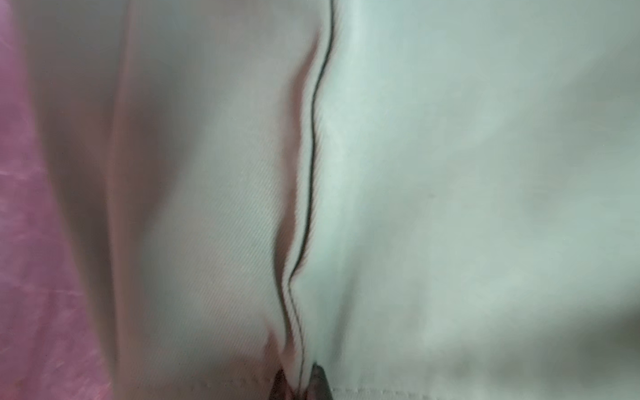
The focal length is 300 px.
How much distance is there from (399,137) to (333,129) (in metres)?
0.02

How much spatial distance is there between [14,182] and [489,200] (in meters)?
0.15

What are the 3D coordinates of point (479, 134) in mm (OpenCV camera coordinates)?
(41, -16, 83)

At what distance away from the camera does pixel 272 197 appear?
9.0 centimetres

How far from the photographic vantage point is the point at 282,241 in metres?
0.09

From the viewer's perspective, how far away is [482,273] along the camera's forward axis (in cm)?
8.5

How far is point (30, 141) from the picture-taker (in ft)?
0.33

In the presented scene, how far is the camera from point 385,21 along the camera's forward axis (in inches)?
3.21

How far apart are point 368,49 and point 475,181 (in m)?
0.04

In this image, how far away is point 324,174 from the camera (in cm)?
8.6

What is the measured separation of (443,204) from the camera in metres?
0.09

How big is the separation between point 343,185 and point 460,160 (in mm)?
31

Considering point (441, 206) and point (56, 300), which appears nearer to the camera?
point (441, 206)

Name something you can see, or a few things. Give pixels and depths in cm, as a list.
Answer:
- green skirt (478,178): 8.4 cm

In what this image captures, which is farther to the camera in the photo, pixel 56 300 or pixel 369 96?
pixel 56 300

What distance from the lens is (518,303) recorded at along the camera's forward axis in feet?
0.28

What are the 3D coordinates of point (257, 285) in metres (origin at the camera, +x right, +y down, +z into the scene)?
(-0.020, 0.025, 0.094)
